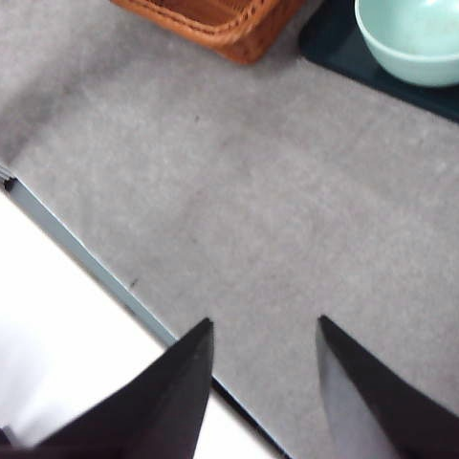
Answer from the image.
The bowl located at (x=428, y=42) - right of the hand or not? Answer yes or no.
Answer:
yes
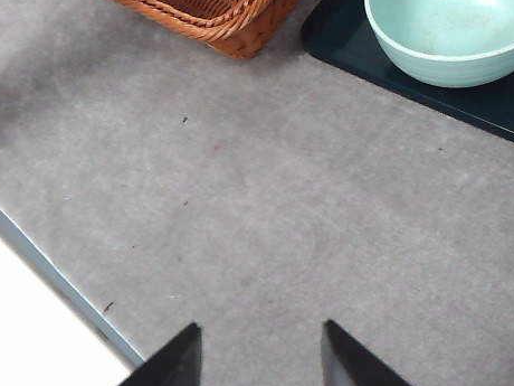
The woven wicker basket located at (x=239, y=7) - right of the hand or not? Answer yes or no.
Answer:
no
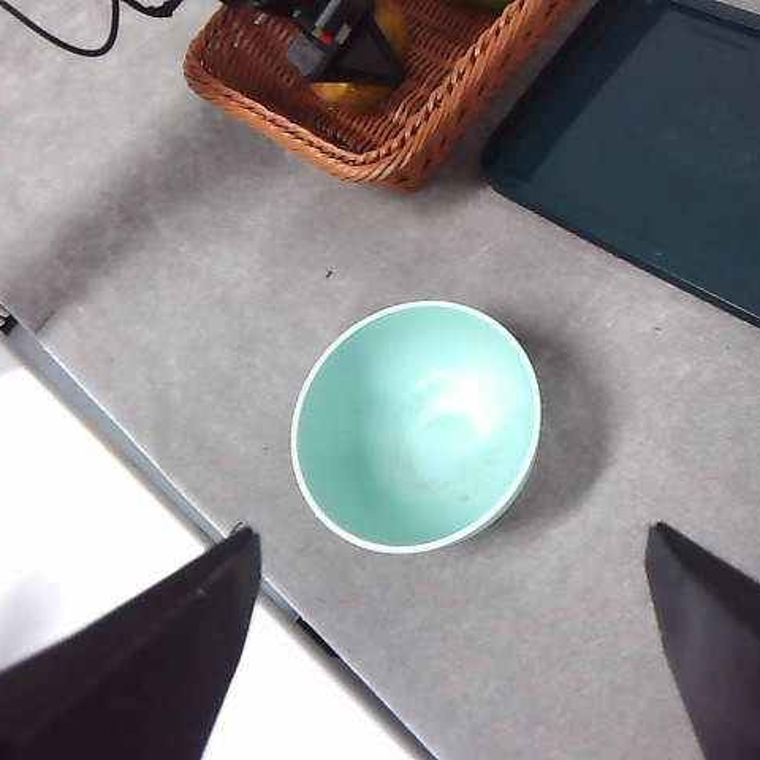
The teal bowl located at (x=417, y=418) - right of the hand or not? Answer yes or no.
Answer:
no
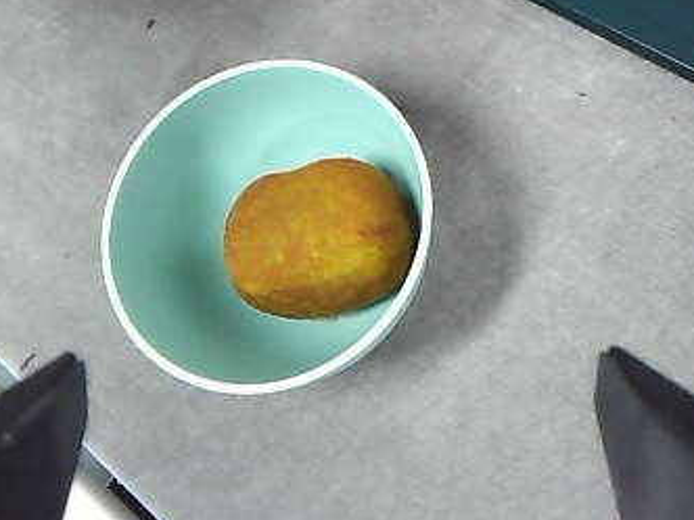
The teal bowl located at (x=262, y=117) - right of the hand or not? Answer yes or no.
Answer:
no
